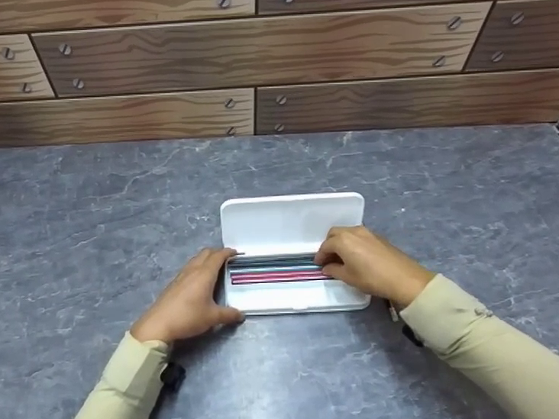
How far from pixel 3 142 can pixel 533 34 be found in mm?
950

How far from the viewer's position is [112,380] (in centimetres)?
42.5

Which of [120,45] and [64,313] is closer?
[64,313]

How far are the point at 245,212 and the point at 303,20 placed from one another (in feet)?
1.019

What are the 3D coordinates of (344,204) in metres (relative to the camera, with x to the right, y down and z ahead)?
(0.090, -0.007, 0.610)

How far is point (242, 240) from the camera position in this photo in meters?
0.619

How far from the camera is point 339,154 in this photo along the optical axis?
785 mm

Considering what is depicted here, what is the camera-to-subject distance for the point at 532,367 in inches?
16.66

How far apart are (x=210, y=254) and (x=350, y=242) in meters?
0.188

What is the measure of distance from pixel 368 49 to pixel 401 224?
289mm

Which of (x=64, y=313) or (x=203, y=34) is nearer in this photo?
(x=64, y=313)

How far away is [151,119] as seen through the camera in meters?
0.751

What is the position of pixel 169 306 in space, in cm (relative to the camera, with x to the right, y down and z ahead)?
(-13.1, 11.7, 48.2)

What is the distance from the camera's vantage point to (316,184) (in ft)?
2.416

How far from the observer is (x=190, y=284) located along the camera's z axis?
1.665ft

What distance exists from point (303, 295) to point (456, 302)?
199mm

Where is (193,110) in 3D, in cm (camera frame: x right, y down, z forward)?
(-15.7, -18.3, 74.9)

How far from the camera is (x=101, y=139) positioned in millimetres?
768

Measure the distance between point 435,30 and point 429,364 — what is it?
19.65 inches

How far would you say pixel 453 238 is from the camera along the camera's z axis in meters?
0.693
